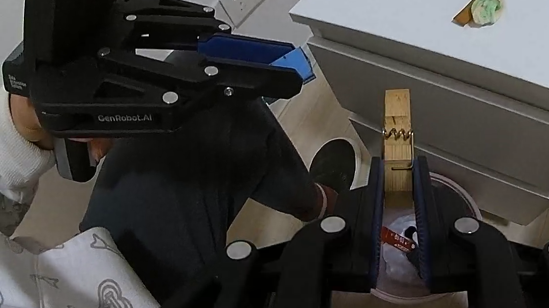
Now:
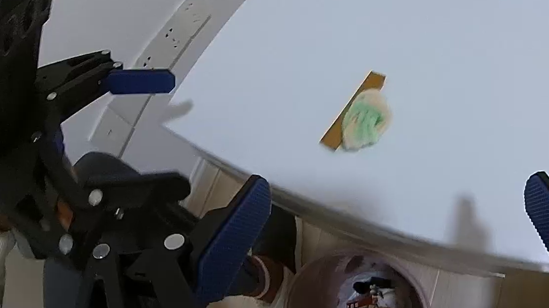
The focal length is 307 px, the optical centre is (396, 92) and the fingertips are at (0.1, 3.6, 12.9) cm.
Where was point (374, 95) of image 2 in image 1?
out of view
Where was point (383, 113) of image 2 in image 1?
[501, 2]
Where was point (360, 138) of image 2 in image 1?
[484, 17]
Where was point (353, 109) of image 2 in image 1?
out of view
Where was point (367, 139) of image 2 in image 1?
[489, 19]
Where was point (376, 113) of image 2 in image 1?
[496, 1]
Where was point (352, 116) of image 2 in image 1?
[479, 2]
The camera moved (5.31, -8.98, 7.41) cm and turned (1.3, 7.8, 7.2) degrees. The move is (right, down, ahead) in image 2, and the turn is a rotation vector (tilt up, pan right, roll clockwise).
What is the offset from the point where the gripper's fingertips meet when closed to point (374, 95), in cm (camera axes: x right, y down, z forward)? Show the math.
In image 1: out of view, so can't triangulate
Estimated depth ≈ 17.7 cm
Right of the camera = (x − centre x) × depth / focal length = (374 − 396) × 17.7 / 307 = -1.3 cm
Down from the camera = (y − centre y) × depth / focal length = (95 − 92) × 17.7 / 307 = 0.2 cm
From the fingertips = (right, down, depth) − fingertips = (-1.3, 0.2, 17.7) − (0.1, 3.6, 12.9) = (-1.4, -3.4, 4.8) cm
If I closed now, would that point be between the fingertips? no
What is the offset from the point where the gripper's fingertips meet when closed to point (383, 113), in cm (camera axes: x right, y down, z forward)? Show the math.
In image 1: (501, 2)
Lens distortion: too large to triangulate
Estimated depth ≈ 17.5 cm
Right of the camera = (x − centre x) × depth / focal length = (383 − 396) × 17.5 / 307 = -0.7 cm
Down from the camera = (y − centre y) × depth / focal length = (113 − 92) × 17.5 / 307 = 1.2 cm
From the fingertips = (right, down, depth) − fingertips = (-0.7, 1.2, 17.5) − (0.1, 3.6, 12.9) = (-0.8, -2.4, 4.6) cm
If I closed now, would that point be between the fingertips? no
